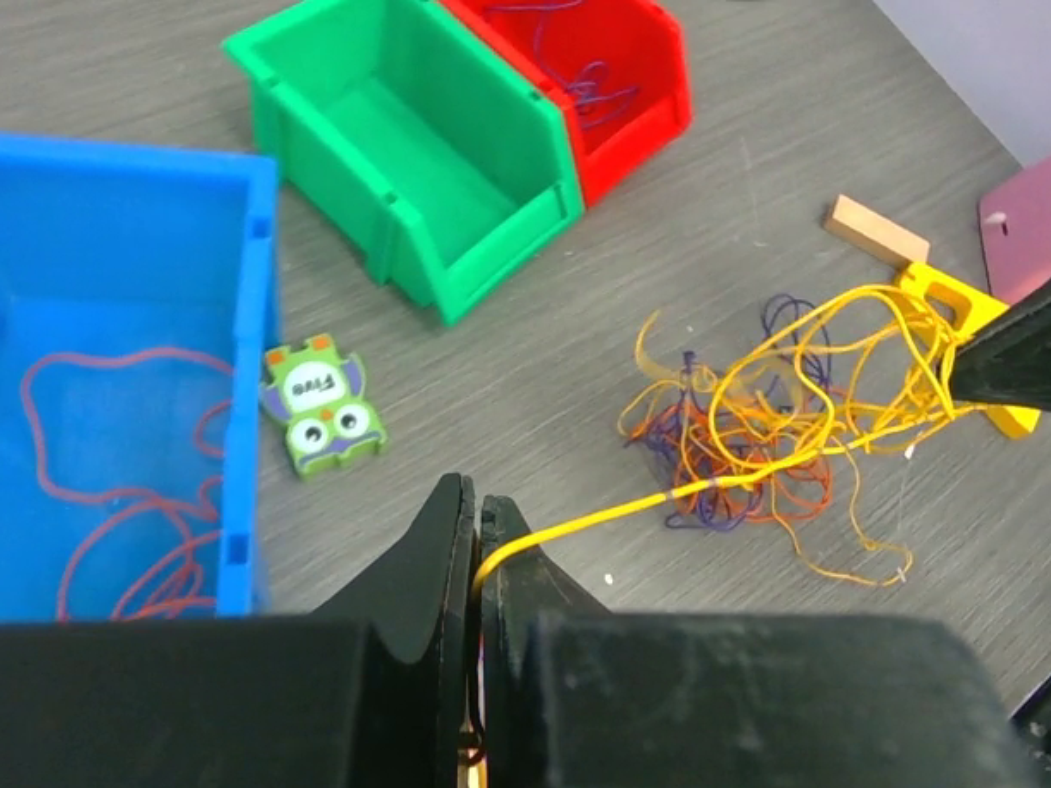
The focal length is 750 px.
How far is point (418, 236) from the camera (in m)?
0.372
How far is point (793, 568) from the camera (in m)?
0.429
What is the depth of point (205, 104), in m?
0.460
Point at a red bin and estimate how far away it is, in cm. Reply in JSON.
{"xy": [596, 50], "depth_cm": 50.7}
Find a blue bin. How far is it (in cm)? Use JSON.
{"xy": [33, 245], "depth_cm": 34.7}
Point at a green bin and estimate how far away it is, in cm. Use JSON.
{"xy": [413, 136], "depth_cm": 48.2}
